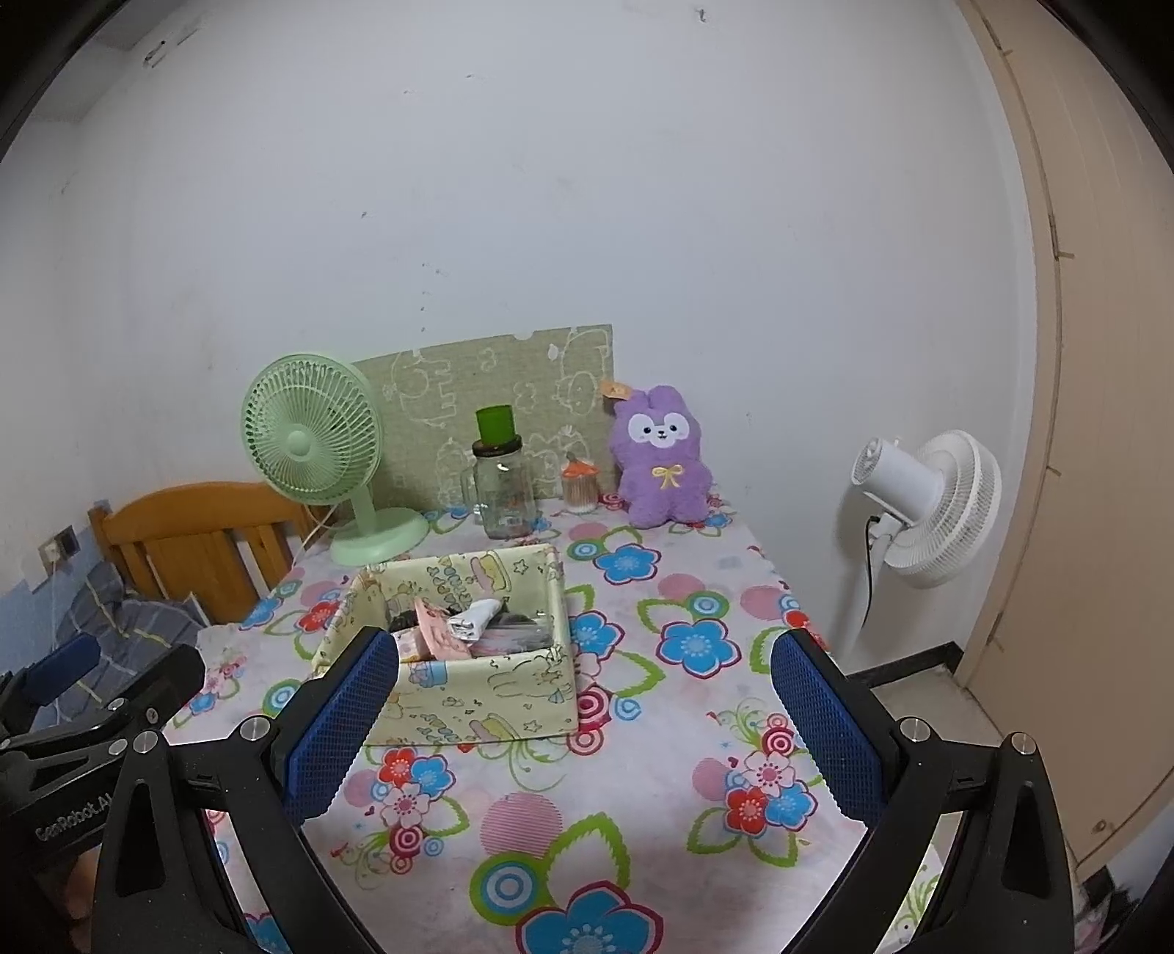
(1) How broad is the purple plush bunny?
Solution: 11.9 centimetres.
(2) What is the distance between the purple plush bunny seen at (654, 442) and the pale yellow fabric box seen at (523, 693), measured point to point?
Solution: 43.1 centimetres.
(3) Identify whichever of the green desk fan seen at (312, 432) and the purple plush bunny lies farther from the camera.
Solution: The purple plush bunny.
